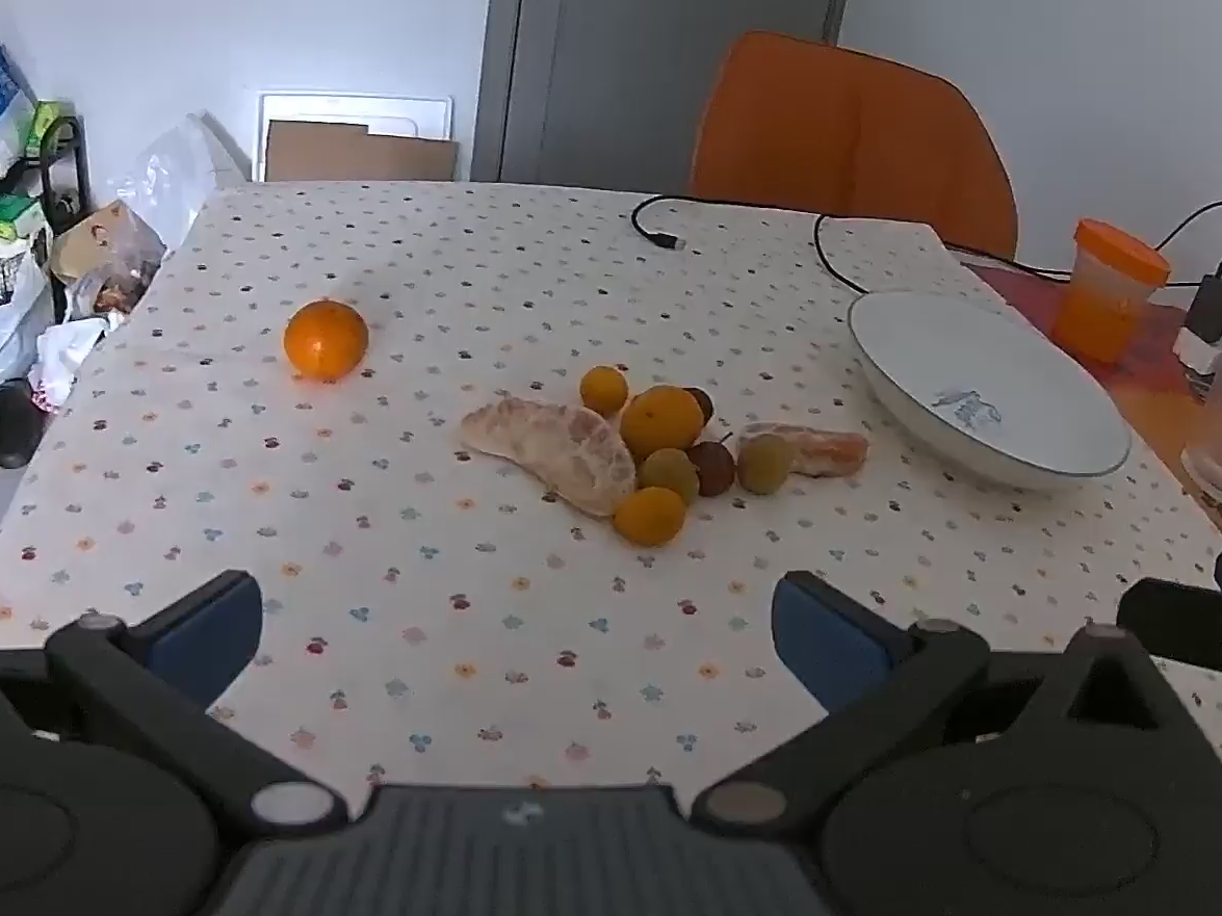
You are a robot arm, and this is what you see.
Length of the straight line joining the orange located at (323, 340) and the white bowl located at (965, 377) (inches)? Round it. around 16 inches
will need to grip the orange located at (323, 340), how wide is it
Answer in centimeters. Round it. around 4 centimeters
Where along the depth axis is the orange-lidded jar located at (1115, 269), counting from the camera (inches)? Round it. around 20 inches
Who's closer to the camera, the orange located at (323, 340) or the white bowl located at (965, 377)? the orange
